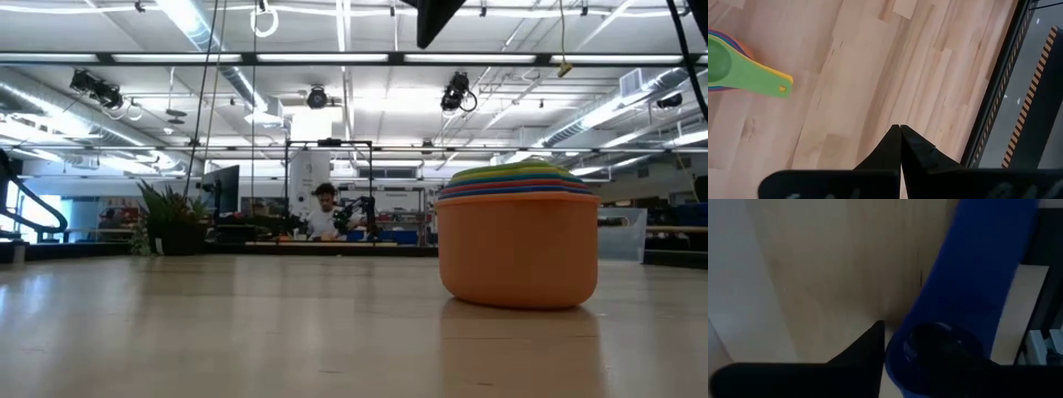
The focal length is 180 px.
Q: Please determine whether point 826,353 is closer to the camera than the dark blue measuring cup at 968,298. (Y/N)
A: N
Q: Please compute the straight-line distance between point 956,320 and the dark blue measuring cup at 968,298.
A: 1.3 centimeters
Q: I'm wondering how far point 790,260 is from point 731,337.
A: 7.3 centimeters
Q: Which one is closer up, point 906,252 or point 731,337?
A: Point 906,252
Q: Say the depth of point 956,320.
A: 9.2 centimeters
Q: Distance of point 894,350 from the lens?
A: 9.7 centimeters
